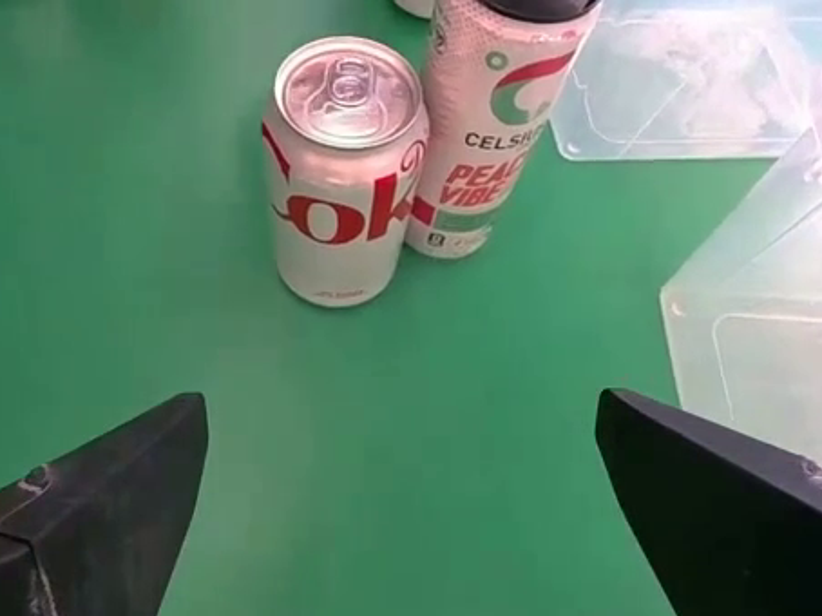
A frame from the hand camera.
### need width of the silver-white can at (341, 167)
6 centimeters

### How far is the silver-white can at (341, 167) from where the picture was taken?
21 centimeters

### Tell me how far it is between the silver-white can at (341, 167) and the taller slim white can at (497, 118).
7 centimeters

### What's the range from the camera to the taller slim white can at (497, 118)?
23 centimeters

